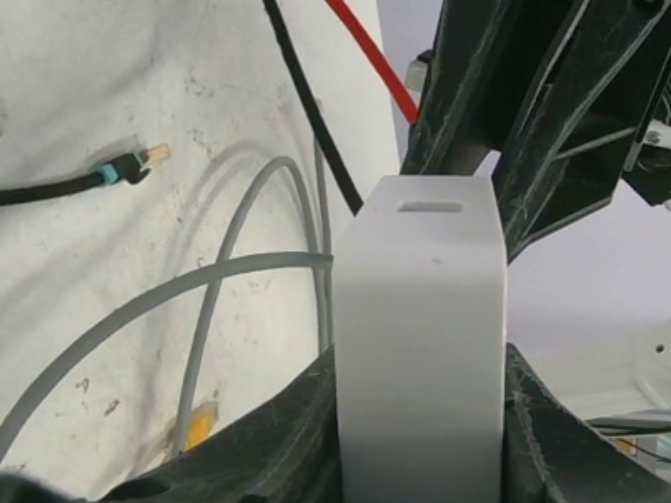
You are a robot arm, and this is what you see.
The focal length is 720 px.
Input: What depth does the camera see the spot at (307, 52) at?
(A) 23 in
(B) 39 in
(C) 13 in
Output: A
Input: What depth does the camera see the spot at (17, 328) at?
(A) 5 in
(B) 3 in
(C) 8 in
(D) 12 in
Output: D
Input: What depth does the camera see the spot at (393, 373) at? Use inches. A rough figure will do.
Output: 4 in
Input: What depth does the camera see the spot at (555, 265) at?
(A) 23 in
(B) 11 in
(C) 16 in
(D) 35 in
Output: D
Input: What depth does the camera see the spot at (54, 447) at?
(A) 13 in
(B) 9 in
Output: A
